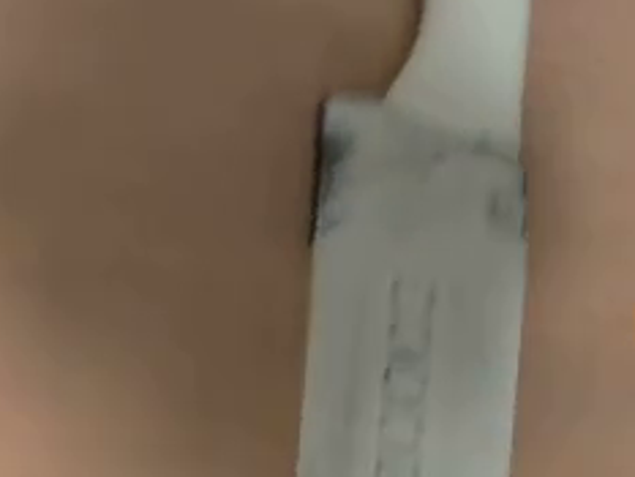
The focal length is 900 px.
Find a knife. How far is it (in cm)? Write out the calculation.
Location: (415, 230)
Edges: (311, 294), (523, 309)
Size in the image = sqrt((523 - 311)^2 + (309 - 294)^2) = 213 px
True size ≈ 4.7 cm
Depth = focal length * true size / size in the image = 900 * 4.7 / 213 = 19.9 cm
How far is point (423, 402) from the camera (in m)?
0.187
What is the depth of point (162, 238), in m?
0.210
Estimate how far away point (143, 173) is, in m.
0.213
